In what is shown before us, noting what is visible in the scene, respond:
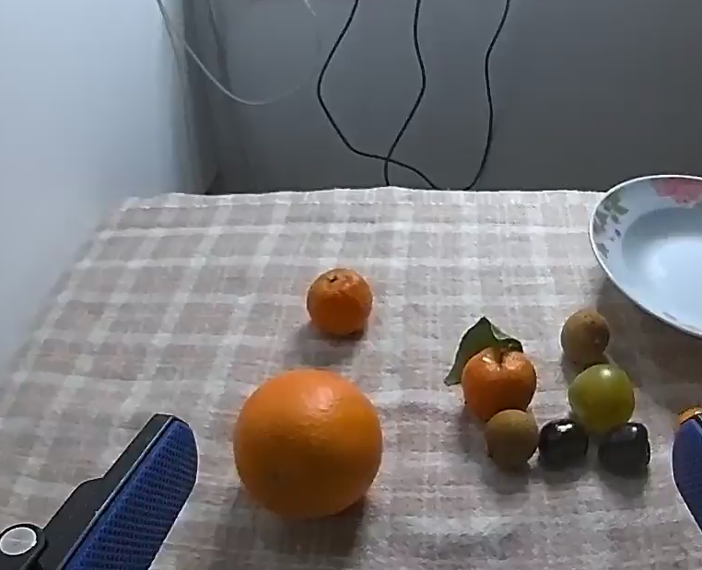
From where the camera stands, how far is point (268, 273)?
1.283 feet

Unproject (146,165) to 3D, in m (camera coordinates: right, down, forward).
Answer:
(-0.224, -0.125, 0.575)

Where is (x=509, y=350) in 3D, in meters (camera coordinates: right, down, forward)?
(0.079, 0.033, 0.276)

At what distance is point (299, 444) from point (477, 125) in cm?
57.8

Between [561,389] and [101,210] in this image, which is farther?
[101,210]

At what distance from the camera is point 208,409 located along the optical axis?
0.995 feet

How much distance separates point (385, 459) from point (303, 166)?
556 mm

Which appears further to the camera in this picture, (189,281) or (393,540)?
(189,281)

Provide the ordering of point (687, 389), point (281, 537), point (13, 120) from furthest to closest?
point (13, 120), point (687, 389), point (281, 537)

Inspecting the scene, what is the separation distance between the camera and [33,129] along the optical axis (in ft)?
1.26

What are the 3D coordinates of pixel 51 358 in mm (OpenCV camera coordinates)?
(-204, 51, 344)

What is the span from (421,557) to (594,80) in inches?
24.57

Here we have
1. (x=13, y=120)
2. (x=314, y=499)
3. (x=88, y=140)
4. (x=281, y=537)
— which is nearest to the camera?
(x=314, y=499)

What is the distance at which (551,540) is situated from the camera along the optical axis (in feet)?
0.72

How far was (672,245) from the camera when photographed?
1.161 feet

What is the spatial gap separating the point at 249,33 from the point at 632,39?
1.582 feet

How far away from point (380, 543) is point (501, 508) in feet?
0.19

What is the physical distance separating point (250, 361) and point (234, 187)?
0.52 meters

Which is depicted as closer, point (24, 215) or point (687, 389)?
point (687, 389)

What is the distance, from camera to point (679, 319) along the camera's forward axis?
29.7 cm

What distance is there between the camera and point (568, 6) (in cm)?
58.1

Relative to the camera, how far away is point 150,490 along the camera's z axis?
0.09 meters

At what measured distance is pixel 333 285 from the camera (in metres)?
0.33
